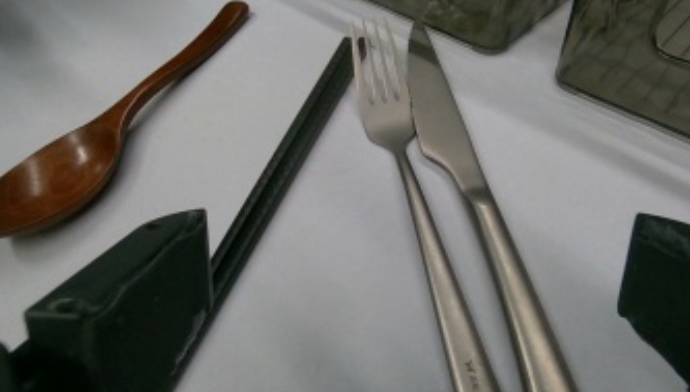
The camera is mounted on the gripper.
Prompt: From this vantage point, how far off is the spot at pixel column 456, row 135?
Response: 185 mm.

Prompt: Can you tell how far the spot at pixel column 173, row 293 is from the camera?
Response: Maybe 76 mm.

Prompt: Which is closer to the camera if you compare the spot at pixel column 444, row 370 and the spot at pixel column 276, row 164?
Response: Pretty sure it's the spot at pixel column 444, row 370.

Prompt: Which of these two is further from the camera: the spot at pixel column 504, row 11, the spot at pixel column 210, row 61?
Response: Farther: the spot at pixel column 210, row 61

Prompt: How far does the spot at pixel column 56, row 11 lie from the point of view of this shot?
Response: It's roughly 310 mm from the lens.

